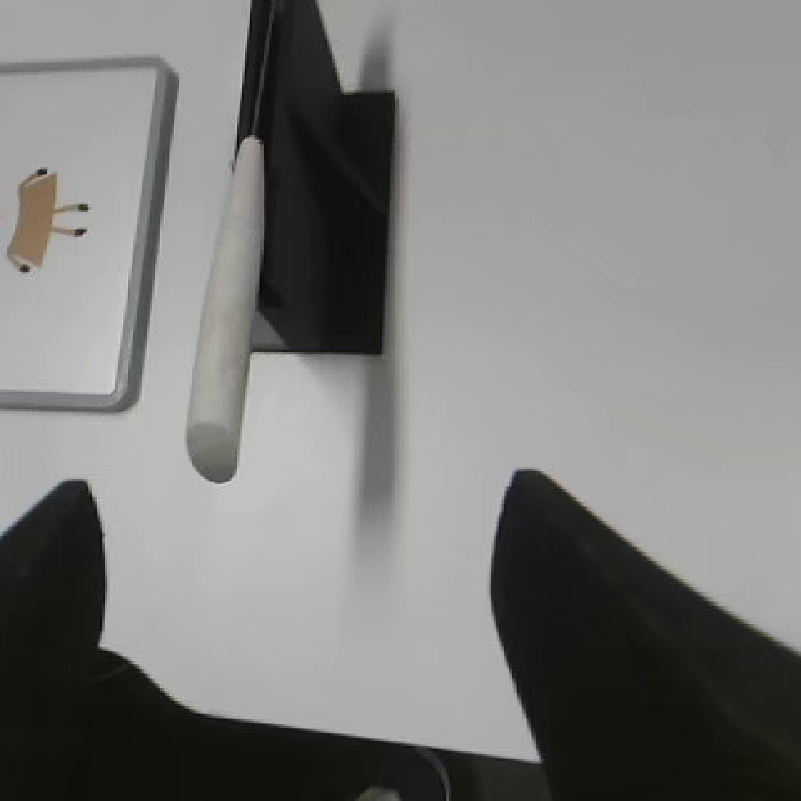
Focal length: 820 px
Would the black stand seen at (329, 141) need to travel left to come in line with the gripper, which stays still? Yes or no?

yes

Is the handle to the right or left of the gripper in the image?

left

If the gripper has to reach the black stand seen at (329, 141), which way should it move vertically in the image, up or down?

up

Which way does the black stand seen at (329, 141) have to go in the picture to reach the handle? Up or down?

down

